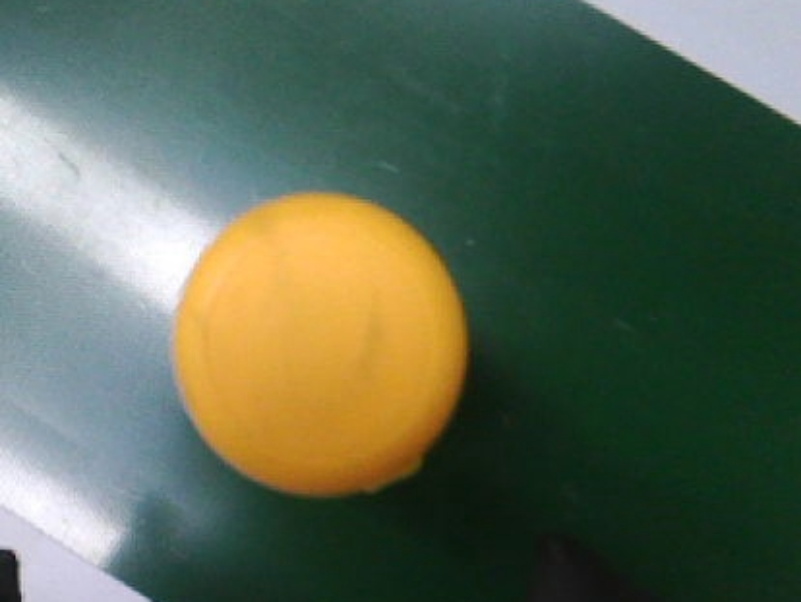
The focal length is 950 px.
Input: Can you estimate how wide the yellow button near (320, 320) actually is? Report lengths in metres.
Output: 0.039 metres
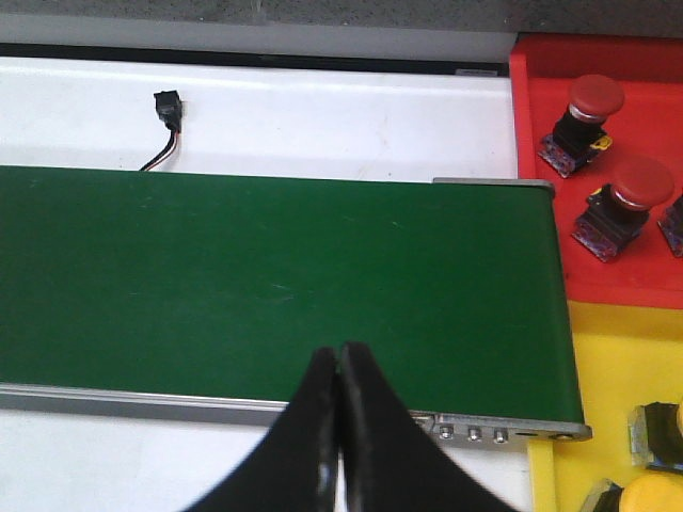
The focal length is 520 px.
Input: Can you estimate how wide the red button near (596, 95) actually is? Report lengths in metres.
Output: 0.035 metres
